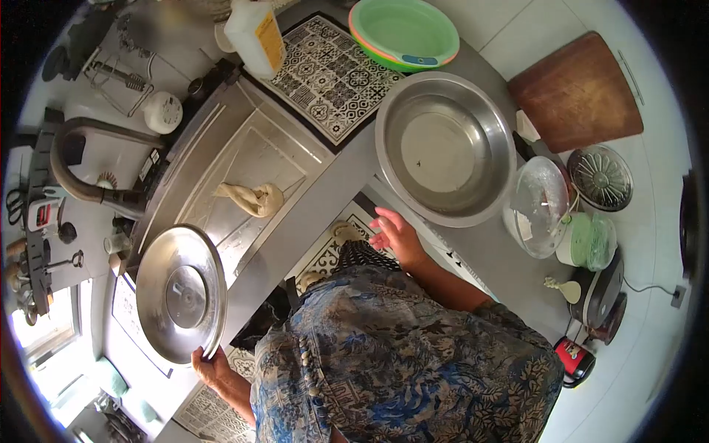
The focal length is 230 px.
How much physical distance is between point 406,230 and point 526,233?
42.1 centimetres

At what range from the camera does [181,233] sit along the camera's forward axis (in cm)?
42.5

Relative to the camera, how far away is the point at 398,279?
1.323 ft

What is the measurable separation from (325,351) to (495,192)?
485mm

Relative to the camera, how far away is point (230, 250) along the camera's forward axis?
71.5 cm

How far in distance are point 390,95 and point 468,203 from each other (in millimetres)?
304

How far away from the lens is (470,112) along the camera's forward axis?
481 mm

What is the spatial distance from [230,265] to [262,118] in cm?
51.9

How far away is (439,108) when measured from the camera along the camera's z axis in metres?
0.477

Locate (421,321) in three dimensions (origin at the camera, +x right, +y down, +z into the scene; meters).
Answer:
(0.082, 0.108, 0.235)

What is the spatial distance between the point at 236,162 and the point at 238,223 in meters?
0.213

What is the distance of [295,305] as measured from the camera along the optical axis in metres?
0.445

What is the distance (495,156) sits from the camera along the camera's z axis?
0.460 m

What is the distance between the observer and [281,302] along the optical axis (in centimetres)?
59.1

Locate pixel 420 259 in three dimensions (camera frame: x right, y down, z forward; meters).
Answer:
(0.130, 0.061, 0.403)

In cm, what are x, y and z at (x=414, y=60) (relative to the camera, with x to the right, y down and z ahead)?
(13.8, -35.1, 37.4)

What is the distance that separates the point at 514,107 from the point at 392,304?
0.696 m

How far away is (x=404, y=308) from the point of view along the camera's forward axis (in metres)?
0.258
